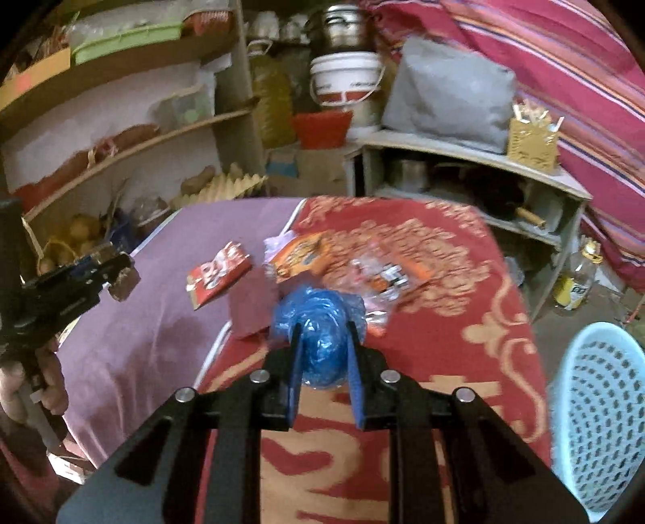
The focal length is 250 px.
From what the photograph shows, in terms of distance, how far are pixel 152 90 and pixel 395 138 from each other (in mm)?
879

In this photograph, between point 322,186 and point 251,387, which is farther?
point 322,186

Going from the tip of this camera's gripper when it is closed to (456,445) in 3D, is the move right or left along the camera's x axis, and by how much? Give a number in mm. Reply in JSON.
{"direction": "right", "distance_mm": 36}

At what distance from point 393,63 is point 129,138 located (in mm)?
1053

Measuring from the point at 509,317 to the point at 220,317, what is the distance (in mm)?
333

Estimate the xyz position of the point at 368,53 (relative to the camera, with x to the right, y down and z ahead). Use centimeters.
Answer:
(17.4, -81.5, 68.6)

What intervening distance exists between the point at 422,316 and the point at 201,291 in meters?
0.271

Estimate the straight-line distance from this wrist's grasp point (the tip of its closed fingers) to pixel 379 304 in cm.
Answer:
12.0

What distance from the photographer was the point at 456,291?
260mm

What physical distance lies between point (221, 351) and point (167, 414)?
0.646 feet

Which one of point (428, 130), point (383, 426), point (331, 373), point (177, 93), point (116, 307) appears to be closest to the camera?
point (383, 426)

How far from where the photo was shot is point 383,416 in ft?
0.203

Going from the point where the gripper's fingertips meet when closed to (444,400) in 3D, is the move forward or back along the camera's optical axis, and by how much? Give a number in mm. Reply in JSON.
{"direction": "back", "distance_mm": 63}

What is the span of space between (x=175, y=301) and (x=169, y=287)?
42 mm

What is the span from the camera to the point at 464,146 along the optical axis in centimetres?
62.1

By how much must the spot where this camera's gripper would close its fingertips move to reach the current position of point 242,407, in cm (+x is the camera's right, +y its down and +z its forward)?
(-2.4, 0.5, -6.9)

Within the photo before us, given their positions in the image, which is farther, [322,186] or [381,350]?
[322,186]

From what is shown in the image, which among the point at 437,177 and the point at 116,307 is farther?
the point at 437,177

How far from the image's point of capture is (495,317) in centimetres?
21.8

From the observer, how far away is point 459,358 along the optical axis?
7.64 inches

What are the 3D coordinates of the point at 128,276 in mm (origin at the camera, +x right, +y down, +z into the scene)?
(-184, 11, 181)

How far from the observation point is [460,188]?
0.810 metres

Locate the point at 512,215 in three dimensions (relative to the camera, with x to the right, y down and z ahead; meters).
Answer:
(0.586, -0.151, 0.596)

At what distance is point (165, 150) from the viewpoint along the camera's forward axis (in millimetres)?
716

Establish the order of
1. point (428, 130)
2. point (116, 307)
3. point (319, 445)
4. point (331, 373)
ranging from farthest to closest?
point (428, 130) > point (116, 307) > point (319, 445) > point (331, 373)

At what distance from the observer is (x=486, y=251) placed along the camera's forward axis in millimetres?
306

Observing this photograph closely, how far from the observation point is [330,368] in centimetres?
11.1
